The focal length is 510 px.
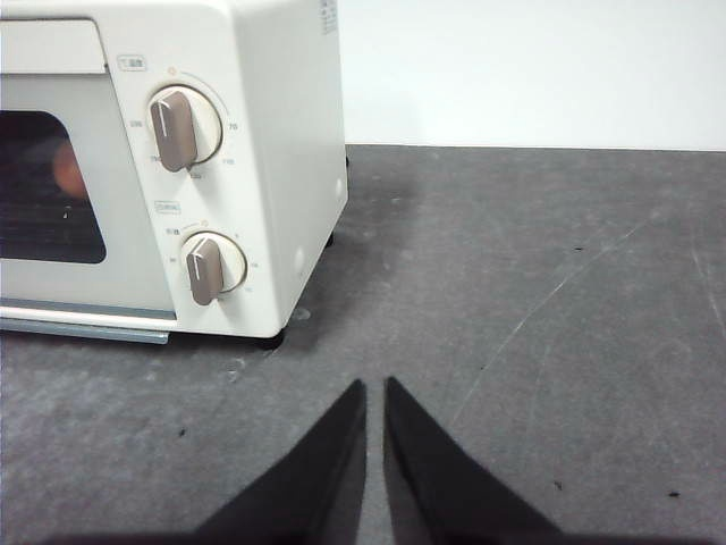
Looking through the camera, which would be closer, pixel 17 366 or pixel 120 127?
pixel 120 127

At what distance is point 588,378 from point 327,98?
0.840 ft

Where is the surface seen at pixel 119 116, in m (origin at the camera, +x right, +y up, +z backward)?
(-0.121, 0.074, -0.246)

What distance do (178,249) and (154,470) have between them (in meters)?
0.114

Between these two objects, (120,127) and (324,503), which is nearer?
(324,503)

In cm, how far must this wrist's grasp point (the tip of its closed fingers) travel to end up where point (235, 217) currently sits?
16.7

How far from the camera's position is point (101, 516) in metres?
0.236

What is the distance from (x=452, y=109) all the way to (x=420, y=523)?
655 mm

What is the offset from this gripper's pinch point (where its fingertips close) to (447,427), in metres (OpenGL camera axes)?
(0.040, -0.055, -0.154)

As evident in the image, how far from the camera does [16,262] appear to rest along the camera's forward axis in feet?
1.008

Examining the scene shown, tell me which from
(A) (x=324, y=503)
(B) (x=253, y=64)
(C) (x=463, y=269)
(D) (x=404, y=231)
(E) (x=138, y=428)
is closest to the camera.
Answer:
(A) (x=324, y=503)

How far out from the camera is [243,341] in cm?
34.4

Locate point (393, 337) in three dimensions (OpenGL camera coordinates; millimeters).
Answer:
(14, -45, -345)

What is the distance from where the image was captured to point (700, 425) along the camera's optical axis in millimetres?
275

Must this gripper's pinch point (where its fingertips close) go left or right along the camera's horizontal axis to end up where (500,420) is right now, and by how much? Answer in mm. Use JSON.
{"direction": "right", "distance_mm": 70}

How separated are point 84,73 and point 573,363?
308 mm

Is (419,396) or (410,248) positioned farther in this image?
(410,248)

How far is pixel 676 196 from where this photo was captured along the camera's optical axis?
53.6 centimetres

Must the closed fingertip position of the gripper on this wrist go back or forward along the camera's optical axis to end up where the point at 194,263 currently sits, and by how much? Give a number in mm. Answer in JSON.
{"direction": "forward", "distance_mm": 136}

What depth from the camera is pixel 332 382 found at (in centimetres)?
30.9

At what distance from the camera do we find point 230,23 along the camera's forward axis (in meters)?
0.215

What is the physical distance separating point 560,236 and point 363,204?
0.651ft

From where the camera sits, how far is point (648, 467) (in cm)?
25.4

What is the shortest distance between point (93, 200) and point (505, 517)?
27.6 cm

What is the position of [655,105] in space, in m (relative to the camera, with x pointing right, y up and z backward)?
(0.351, 0.206, -0.638)

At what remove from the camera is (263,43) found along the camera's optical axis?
24.5 centimetres

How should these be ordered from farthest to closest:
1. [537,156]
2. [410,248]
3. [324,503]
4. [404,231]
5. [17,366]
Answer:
[537,156], [404,231], [410,248], [17,366], [324,503]
